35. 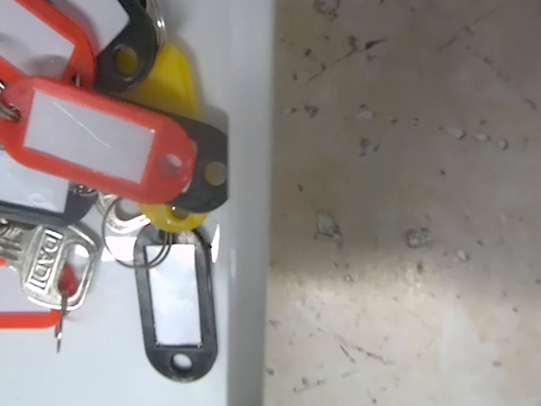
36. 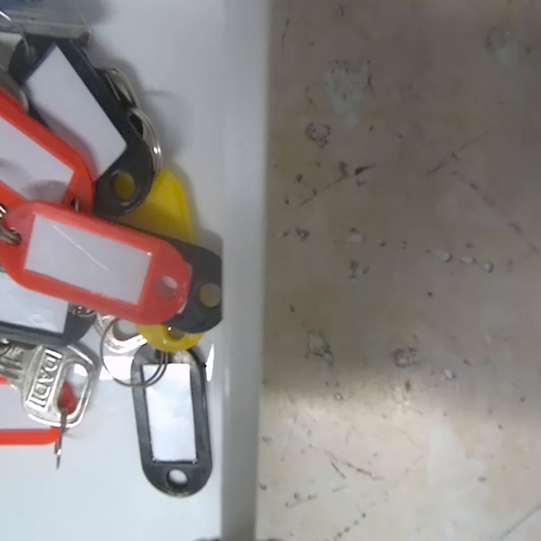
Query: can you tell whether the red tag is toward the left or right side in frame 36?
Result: Left
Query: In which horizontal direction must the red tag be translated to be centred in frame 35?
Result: Right
